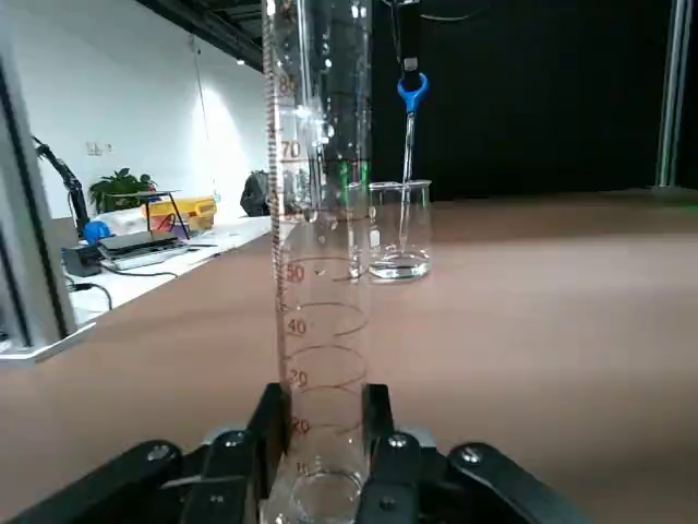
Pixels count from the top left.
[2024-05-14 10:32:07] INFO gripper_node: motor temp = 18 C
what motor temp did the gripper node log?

18 C

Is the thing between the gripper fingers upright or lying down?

It's standing upright.

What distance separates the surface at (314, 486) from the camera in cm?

I'd estimate 13.4 cm.

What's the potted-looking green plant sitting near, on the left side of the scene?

next to a yellow bin

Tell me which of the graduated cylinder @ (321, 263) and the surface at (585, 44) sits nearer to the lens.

I'd say the graduated cylinder @ (321, 263).

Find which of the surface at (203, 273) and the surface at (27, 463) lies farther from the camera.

I'd go with the surface at (203, 273).

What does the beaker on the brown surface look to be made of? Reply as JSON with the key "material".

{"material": "clear glass"}

